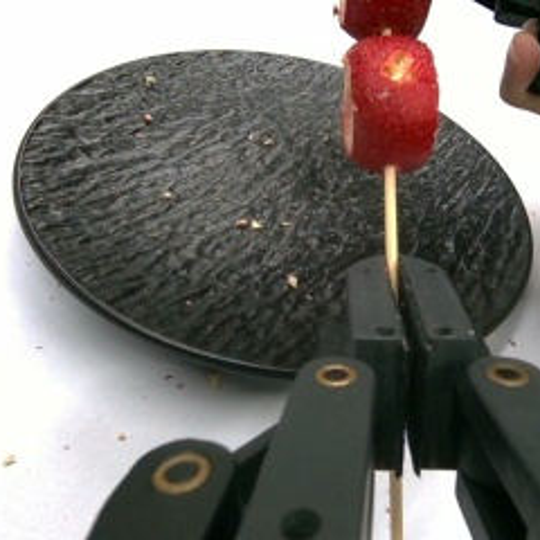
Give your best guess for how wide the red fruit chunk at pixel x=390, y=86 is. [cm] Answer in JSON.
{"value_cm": 1.9}

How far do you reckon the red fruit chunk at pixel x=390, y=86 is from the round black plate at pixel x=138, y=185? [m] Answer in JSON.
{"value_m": 0.132}

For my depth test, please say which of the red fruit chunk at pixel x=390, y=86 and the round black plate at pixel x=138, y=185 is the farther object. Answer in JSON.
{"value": "round black plate"}

